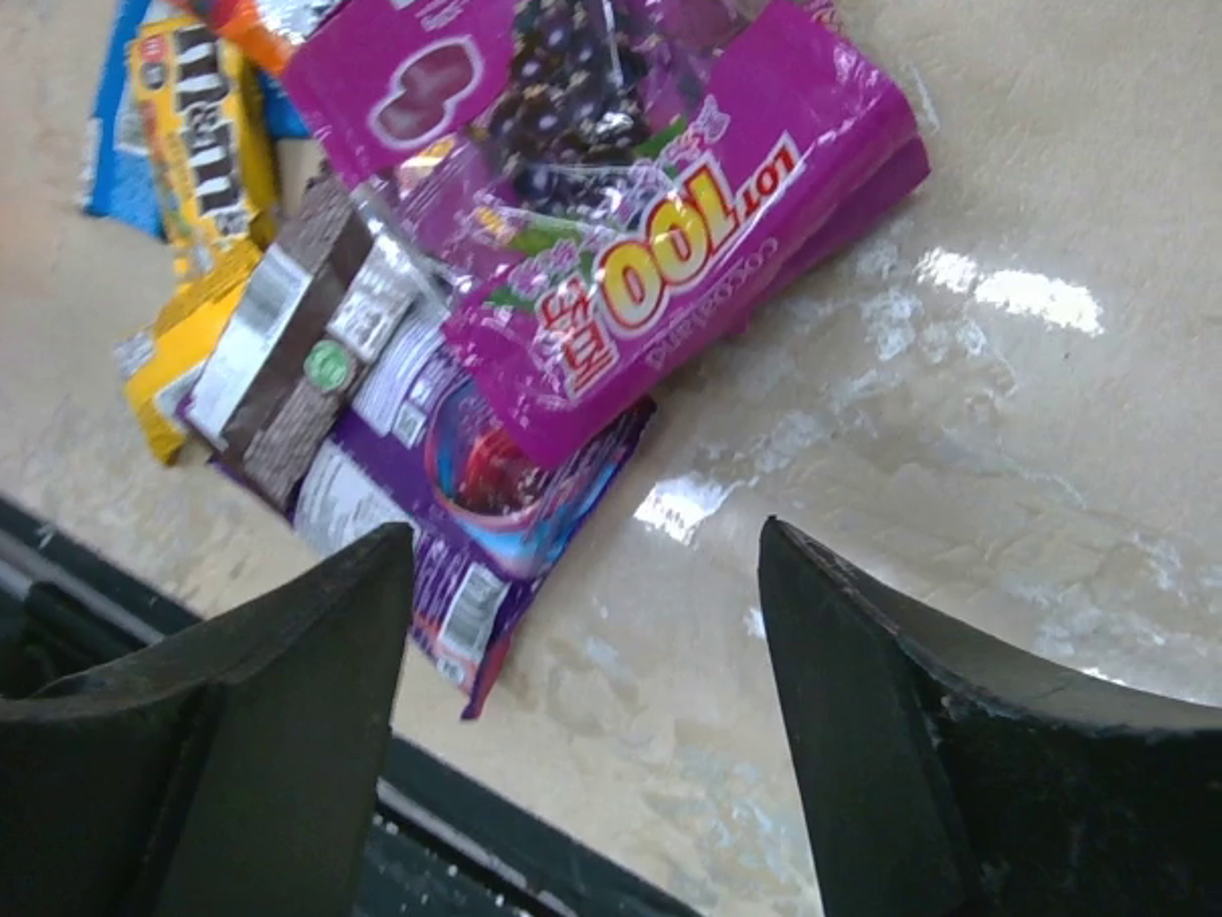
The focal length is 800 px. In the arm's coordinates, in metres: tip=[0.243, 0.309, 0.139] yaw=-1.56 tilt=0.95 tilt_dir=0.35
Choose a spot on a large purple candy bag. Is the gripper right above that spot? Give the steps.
Large purple candy bag: pixel (676, 142)
Where the gripper would land: (750, 498)
Offset right in the image: about -0.002 m
Offset up in the image: about 0.096 m
Image right, in the arm's axes = (cos(yaw), sin(yaw)) = (cos(-1.56), sin(-1.56)) = (0.011, -1.000)
Image up, in the arm's axes = (-sin(yaw), cos(yaw)) = (1.000, 0.011)
Move = offset right * image right + offset up * image up = -0.002 * (0.011, -1.000) + 0.096 * (1.000, 0.011) = (0.096, 0.003) m
New position = tip + move = (0.243, 0.309) + (0.096, 0.003) = (0.339, 0.312) m
Distance to move = sqrt(0.096^2 + 0.003^2) = 0.096 m
Lined up (within 0.02 m)? 0.096 >= 0.02, so no
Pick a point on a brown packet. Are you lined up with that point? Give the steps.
Brown packet: pixel (328, 294)
Where the gripper would land: (750, 498)
Offset right in the image: about -0.134 m
Offset up in the image: about 0.069 m
Image right, in the arm's axes = (cos(yaw), sin(yaw)) = (cos(-1.56), sin(-1.56)) = (0.011, -1.000)
Image up, in the arm's axes = (-sin(yaw), cos(yaw)) = (1.000, 0.011)
Move = offset right * image right + offset up * image up = -0.134 * (0.011, -1.000) + 0.069 * (1.000, 0.011) = (0.068, 0.135) m
New position = tip + move = (0.243, 0.309) + (0.068, 0.135) = (0.311, 0.444) m
Distance to move = sqrt(0.068^2 + 0.135^2) = 0.151 m
Lined up (within 0.02 m)? 0.151 >= 0.02, so no
